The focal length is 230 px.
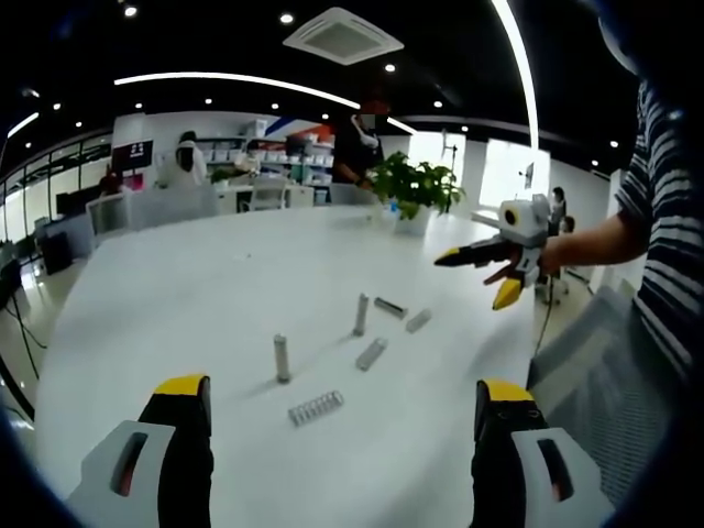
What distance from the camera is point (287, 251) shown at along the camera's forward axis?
57.9 cm

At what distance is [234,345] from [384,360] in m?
0.182

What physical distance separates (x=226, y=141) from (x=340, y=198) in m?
3.976

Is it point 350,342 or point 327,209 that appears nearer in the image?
point 350,342

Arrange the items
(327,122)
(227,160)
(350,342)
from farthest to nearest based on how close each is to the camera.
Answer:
(327,122) > (227,160) > (350,342)

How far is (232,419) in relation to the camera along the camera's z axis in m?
0.161

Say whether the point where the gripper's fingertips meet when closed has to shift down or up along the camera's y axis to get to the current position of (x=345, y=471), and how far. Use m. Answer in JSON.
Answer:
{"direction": "down", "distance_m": 0.097}

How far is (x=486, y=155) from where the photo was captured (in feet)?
12.732

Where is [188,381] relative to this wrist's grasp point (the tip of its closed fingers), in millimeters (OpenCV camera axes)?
(-75, -10, -37)

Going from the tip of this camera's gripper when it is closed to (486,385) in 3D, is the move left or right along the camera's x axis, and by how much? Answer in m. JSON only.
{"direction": "right", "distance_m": 0.063}

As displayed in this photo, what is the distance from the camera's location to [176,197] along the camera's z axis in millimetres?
851

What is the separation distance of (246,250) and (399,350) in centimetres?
45.8

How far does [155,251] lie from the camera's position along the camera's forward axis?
49.7cm

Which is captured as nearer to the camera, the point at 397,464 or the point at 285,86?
the point at 397,464

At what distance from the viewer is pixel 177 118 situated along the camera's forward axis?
293.7cm

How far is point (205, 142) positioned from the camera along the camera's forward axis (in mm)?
3479

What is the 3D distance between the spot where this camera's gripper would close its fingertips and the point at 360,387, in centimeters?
12.1

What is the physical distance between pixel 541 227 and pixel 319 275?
0.406 m

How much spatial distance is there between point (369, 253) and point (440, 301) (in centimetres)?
26.4

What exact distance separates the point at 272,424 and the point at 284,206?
10.077ft

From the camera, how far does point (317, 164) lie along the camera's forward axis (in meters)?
4.367

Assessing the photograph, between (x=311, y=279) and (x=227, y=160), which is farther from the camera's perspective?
(x=227, y=160)

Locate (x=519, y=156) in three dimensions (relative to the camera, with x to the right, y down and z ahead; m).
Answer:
(3.482, -2.371, 3.363)

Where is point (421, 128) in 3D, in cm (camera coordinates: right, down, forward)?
(178.5, -355.0, 472.2)

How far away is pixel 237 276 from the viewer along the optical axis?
421 millimetres

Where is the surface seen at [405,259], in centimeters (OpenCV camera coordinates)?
(15.1, -3.7, 61.2)

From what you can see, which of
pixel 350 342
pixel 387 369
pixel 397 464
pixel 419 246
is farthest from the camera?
pixel 419 246
